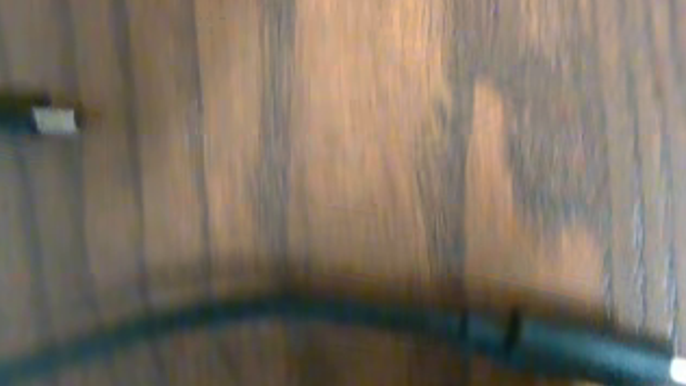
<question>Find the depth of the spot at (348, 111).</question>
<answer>I'd say 4.3 inches.</answer>
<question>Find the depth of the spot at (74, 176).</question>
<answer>I'd say 4.8 inches.</answer>
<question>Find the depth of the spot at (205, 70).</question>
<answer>I'd say 4.6 inches.</answer>
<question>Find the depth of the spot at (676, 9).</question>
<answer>I'd say 3.9 inches.</answer>
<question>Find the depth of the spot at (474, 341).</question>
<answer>I'd say 4.1 inches.</answer>
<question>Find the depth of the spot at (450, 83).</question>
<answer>I'd say 4.2 inches.</answer>
